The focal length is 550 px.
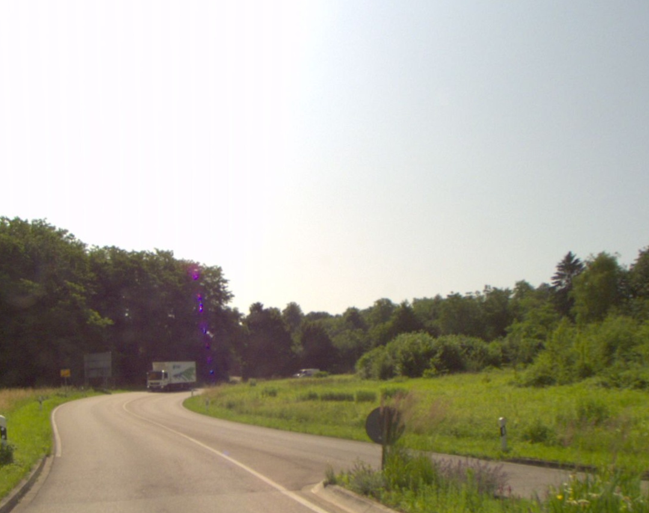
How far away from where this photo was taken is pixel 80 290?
65315mm

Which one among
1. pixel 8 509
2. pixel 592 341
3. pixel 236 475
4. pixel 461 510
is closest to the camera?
pixel 461 510

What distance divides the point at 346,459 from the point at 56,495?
776cm

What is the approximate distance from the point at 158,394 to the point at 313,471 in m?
48.1

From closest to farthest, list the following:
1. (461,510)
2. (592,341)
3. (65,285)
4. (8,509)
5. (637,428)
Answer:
(461,510), (8,509), (637,428), (592,341), (65,285)

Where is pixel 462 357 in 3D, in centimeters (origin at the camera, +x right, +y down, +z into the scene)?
(1136, 875, 4942)

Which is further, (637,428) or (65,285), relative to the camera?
(65,285)

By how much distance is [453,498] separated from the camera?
6.53 m

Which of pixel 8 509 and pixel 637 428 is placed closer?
pixel 8 509

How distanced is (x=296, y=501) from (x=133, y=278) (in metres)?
72.9

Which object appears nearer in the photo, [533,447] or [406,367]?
[533,447]

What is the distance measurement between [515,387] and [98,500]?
29.5 metres

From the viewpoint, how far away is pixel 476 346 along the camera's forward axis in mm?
53381

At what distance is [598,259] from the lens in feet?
289

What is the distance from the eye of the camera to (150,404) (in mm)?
40428

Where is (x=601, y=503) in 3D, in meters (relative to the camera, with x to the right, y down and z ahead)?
(2.31, 2.09, 4.81)

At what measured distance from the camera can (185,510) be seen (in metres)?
7.04

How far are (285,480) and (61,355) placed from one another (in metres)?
61.4

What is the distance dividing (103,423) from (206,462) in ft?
46.2

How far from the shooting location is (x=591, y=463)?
12903mm

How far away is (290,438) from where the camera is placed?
64.2ft

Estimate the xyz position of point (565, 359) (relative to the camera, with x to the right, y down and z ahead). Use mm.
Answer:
(12341, 5653, 31537)

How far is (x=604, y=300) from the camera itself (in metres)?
85.8
